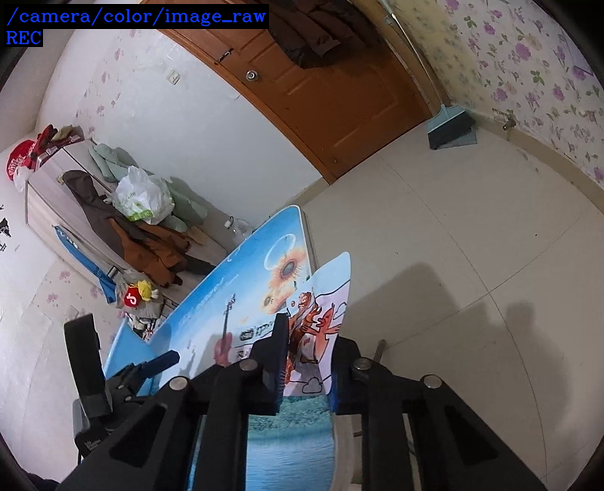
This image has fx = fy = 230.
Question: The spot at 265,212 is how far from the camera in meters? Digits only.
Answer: 1.70

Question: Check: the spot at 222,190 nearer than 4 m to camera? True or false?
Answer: true

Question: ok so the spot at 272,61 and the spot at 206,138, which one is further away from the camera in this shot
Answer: spot at 206,138

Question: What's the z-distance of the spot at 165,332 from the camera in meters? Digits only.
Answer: 0.43

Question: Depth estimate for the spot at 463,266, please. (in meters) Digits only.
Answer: 0.62

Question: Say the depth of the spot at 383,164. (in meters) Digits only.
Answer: 1.25

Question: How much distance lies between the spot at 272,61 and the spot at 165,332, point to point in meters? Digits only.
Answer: 1.42

